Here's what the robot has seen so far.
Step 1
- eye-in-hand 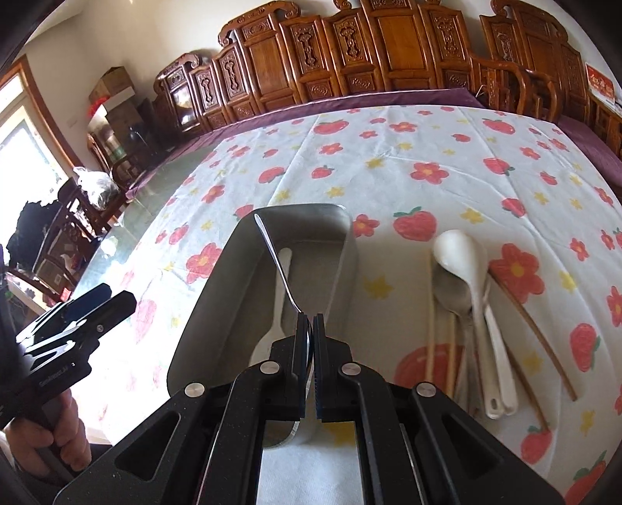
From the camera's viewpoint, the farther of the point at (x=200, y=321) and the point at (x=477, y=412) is the point at (x=200, y=321).
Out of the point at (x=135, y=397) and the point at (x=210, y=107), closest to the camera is the point at (x=135, y=397).
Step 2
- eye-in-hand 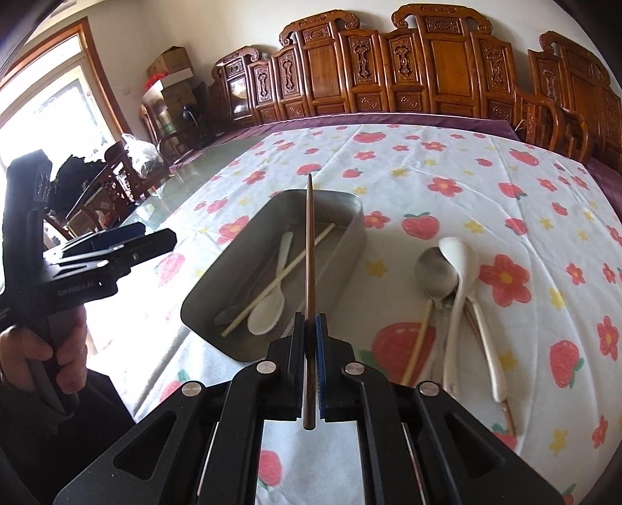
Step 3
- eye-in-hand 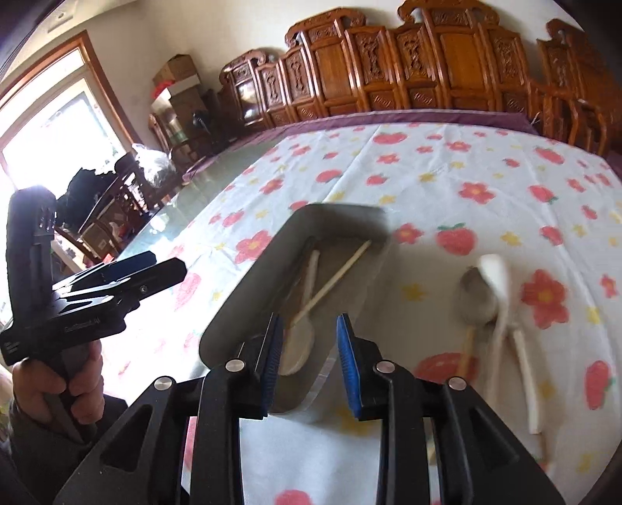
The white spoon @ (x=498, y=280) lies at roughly 15.5 centimetres from the camera.
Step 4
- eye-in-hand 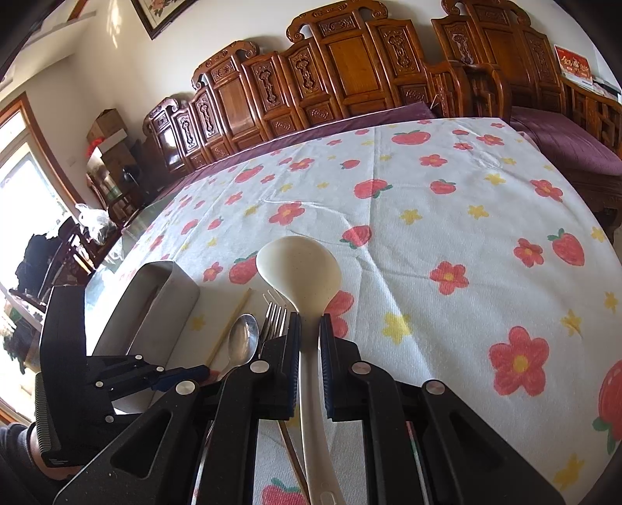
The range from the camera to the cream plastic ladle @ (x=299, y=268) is 12.8 centimetres.
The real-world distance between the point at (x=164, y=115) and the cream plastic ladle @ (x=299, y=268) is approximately 192.1 centimetres.
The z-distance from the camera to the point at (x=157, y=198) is 144.8 centimetres.
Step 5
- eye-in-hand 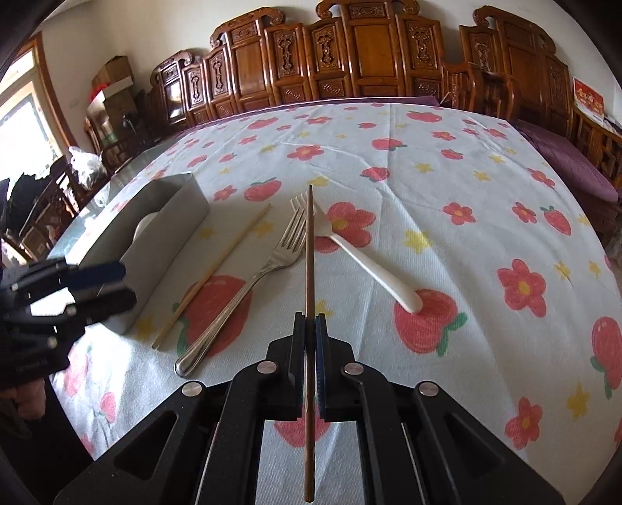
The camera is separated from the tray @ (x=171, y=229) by 23.1 centimetres.
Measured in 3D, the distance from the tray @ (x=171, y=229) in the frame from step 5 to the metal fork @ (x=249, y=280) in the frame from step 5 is 11.8 centimetres.
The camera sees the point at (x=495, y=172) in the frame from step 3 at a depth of 28.3 centimetres.
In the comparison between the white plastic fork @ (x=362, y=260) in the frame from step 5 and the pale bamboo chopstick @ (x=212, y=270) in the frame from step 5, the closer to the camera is the white plastic fork.
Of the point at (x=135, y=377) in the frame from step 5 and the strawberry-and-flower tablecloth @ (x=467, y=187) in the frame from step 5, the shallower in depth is the point at (x=135, y=377) in the frame from step 5.
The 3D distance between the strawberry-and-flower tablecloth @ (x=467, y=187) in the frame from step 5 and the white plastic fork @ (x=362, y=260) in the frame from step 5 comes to 17.2 centimetres.
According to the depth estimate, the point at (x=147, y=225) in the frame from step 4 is 69.5 centimetres from the camera.
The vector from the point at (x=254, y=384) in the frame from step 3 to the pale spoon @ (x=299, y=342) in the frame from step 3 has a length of 13.2 centimetres.
